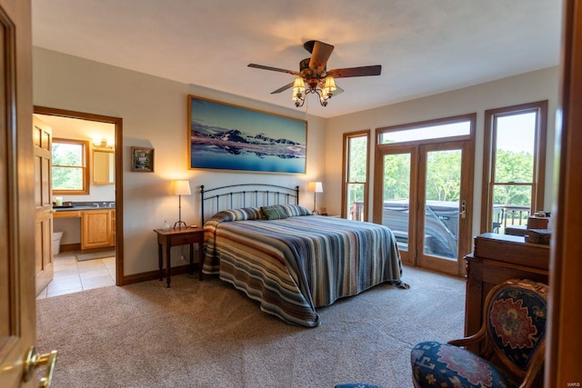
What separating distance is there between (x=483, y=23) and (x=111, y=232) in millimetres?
6378

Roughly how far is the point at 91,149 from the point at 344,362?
20.2ft

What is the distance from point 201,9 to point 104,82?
6.38 ft

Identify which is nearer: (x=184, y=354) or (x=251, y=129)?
(x=184, y=354)

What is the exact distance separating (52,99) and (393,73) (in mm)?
4035

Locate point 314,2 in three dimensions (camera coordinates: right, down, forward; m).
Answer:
(0.18, -1.51, 2.20)

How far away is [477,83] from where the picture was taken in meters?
3.89

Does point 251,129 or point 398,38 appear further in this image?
point 251,129

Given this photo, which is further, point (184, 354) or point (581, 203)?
point (184, 354)

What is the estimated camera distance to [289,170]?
546 centimetres

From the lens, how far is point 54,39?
113 inches

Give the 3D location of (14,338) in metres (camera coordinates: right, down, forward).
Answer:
(-0.64, 0.33, 0.65)

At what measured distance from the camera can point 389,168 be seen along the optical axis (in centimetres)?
502

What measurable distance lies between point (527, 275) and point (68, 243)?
685cm

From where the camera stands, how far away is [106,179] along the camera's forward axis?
5.84m

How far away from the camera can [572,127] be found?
1.41 ft

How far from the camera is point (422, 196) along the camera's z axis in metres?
4.57

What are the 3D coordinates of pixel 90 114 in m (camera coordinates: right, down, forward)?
(-2.43, -0.97, 3.39)

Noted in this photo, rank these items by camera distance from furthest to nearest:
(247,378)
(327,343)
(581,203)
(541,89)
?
(541,89), (327,343), (247,378), (581,203)

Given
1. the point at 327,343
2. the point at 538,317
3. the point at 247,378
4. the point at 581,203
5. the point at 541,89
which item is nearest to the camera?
the point at 581,203

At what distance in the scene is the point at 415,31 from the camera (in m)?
2.60

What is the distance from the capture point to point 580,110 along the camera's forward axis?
420mm

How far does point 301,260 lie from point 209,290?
144 centimetres
